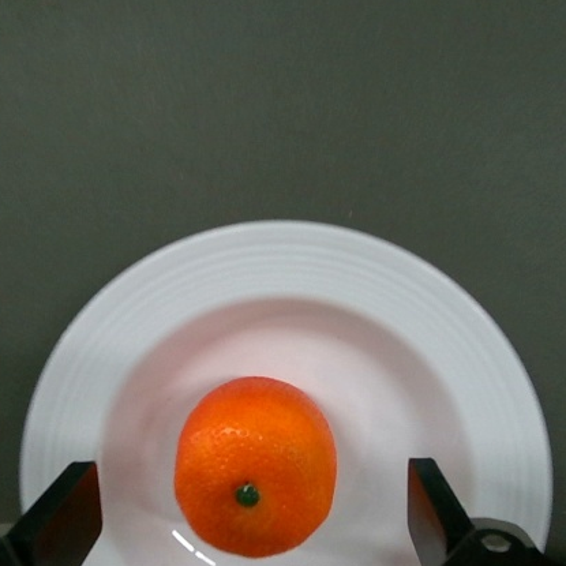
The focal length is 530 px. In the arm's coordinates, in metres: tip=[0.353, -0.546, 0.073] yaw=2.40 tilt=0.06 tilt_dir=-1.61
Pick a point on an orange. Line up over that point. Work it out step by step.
Orange: pixel (255, 453)
Spot straight below the gripper: (262, 467)
Offset right in the picture ≈ -0.003 m
Offset up in the picture ≈ 0.004 m
Picture right, in the arm's axes = (cos(yaw), sin(yaw)) = (cos(2.40), sin(2.40)) = (-0.737, 0.675)
Picture up, in the arm's axes = (-sin(yaw), cos(yaw)) = (-0.675, -0.737)
Move = offset right × picture right + offset up × picture up = -0.003 × (-0.737, 0.675) + 0.004 × (-0.675, -0.737) = (0.000, -0.005) m
Goal = tip + move = (0.353, -0.546) + (0.000, -0.005) = (0.353, -0.551) m
Length of the move = √(0.000² + (-0.005)²) = 0.005 m
Lined up before moving (within 0.02 m)? 0.005 < 0.02, so yes
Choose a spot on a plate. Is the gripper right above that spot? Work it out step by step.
Plate: pixel (322, 308)
Spot straight below the gripper: (262, 467)
Offset right in the picture ≈ 0.024 m
Offset up in the picture ≈ 0.053 m
Picture right, in the arm's axes = (cos(yaw), sin(yaw)) = (cos(2.40), sin(2.40)) = (-0.737, 0.675)
Picture up, in the arm's axes = (-sin(yaw), cos(yaw)) = (-0.675, -0.737)
Move = offset right × picture right + offset up × picture up = 0.024 × (-0.737, 0.675) + 0.053 × (-0.675, -0.737) = (-0.053, -0.023) m
Goal = tip + move = (0.353, -0.546) + (-0.053, -0.023) = (0.300, -0.569) m
Length of the move = √((-0.053)² + (-0.023)²) = 0.058 m
Lined up (within 0.02 m)? 0.058 ≥ 0.02, so no
